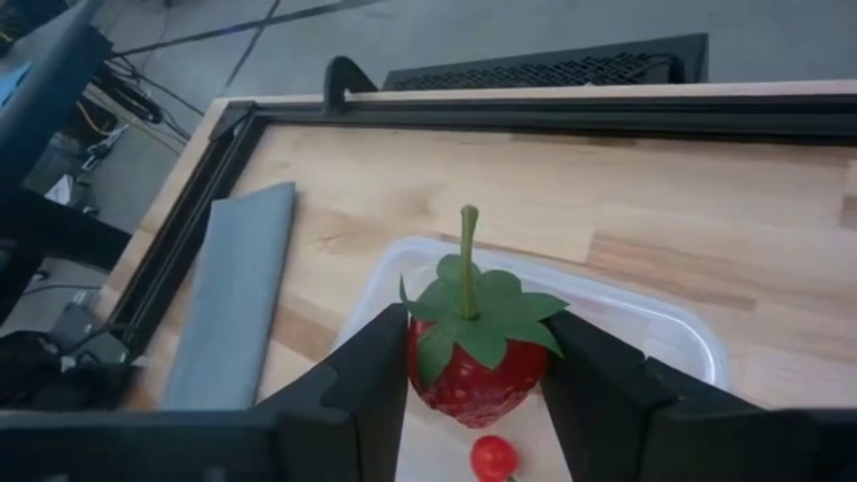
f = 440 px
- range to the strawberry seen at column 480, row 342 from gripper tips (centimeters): 2.1
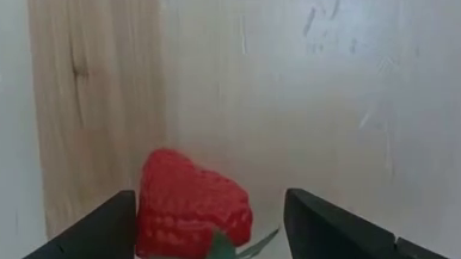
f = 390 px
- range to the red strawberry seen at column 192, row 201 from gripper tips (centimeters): 0.8
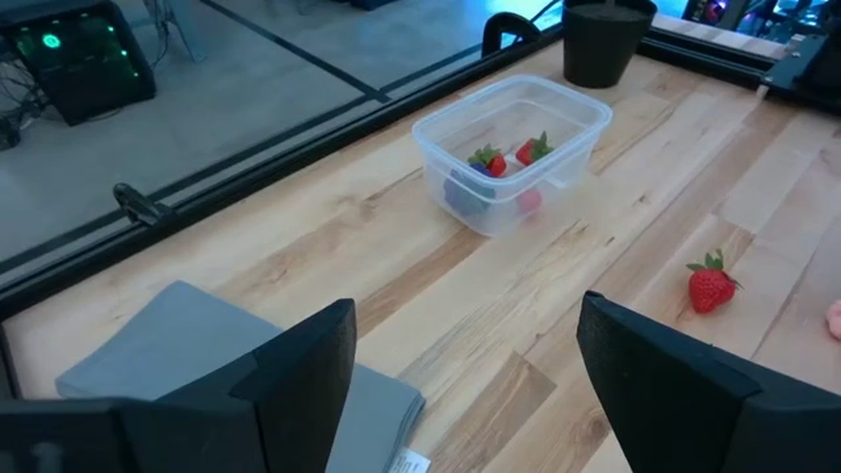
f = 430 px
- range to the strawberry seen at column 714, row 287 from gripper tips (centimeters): 31.6
